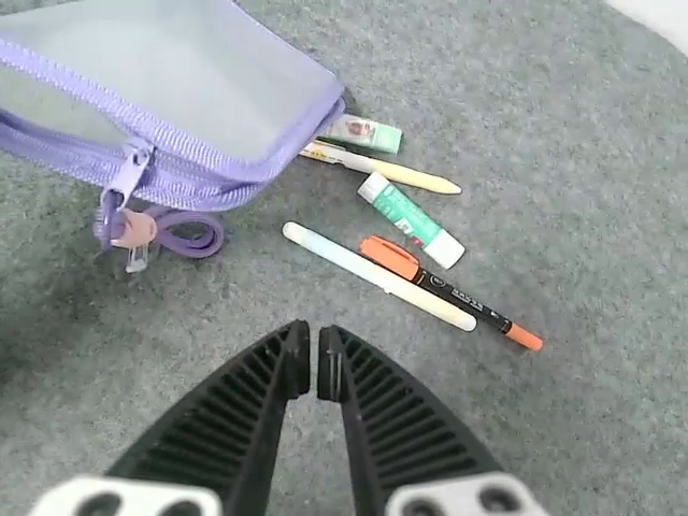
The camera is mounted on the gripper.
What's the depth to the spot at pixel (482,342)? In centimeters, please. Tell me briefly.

That's 32.5 centimeters.

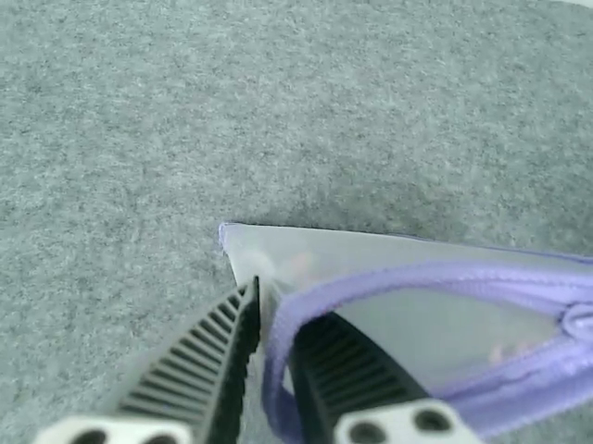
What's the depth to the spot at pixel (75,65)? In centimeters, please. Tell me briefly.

That's 32.1 centimeters.

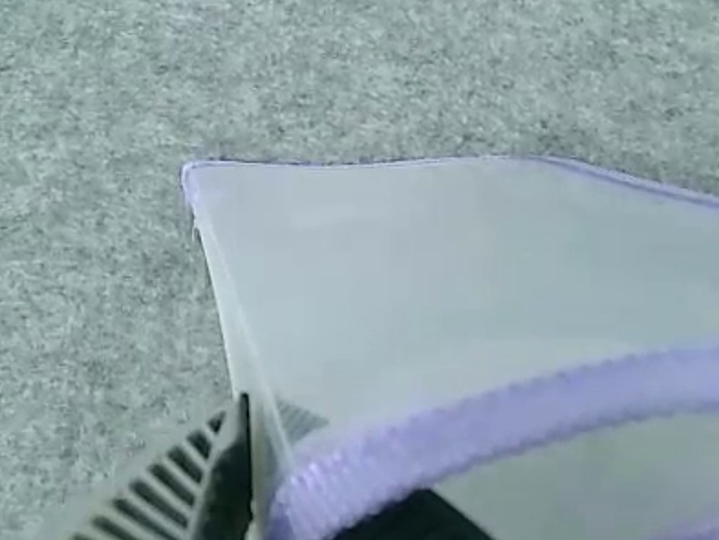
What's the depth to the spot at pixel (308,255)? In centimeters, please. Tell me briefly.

That's 26.2 centimeters.

